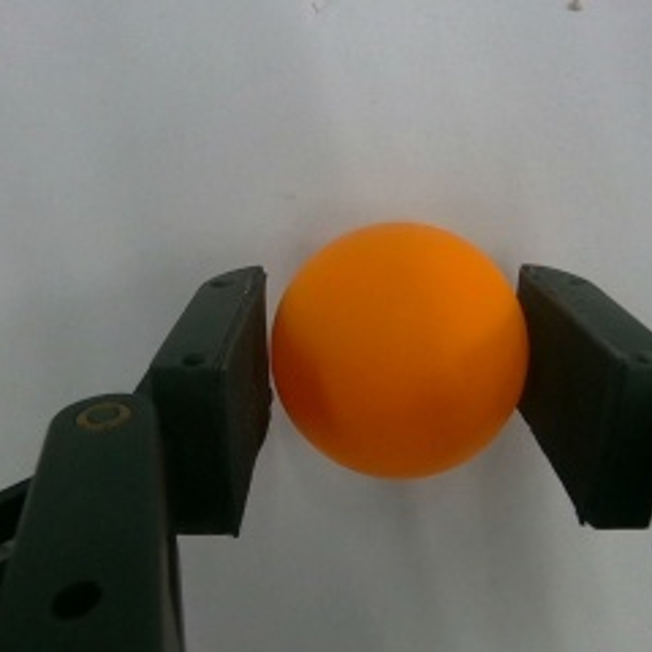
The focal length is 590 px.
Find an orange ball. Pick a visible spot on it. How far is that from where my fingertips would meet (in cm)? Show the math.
Where the fingertips would meet: at (396, 360), depth ≈ 11.2 cm
Orange ball: at (400, 327), depth ≈ 7.9 cm
Ahead = object depth − fingertip depth = 7.9 − 11.2 = -3.3 cm
Right of the fingertips ≈ -0.2 cm
Down from the fingertips ≈ -0.6 cm
Distance = √(ahead² + right² + down²) = √((-3.3)² + (-0.2)² + (-0.6)²) = 3.4 cm
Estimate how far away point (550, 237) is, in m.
0.111
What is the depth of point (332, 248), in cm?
8.7
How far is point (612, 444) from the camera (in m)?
0.073
